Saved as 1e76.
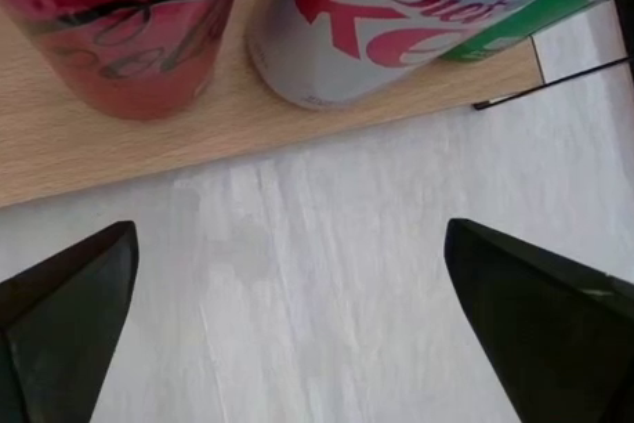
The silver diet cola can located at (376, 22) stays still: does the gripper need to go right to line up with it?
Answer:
Yes.
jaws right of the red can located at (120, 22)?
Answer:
Yes.
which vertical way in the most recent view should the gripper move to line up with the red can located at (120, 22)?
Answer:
Up.
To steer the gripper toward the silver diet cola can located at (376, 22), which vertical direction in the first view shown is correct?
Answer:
Up.
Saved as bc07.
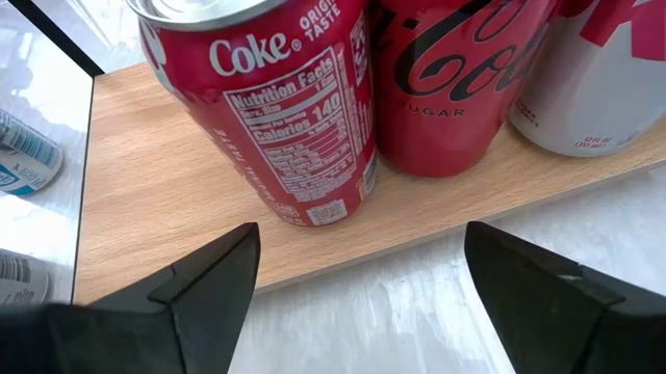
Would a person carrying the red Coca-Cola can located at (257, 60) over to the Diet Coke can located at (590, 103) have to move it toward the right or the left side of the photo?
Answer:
Right.
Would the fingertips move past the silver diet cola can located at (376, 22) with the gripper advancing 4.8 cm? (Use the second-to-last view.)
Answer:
Yes.
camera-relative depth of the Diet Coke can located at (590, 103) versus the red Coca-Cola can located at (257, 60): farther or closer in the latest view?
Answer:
Farther.
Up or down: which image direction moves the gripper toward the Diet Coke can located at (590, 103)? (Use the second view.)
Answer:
Up.
